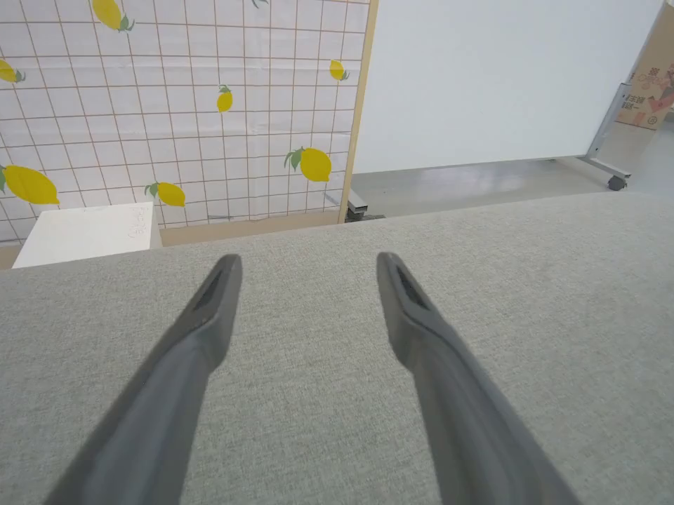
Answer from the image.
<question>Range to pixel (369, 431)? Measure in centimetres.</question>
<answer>About 17.2 centimetres.</answer>
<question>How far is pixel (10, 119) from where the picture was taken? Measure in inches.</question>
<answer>About 20.1 inches.</answer>
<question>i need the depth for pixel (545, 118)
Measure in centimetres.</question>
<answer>About 126.4 centimetres.</answer>
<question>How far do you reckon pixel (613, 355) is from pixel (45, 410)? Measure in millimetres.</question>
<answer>About 332 millimetres.</answer>
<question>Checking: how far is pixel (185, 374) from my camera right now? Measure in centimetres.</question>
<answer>About 6.9 centimetres.</answer>
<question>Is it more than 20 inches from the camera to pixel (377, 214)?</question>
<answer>Yes.</answer>
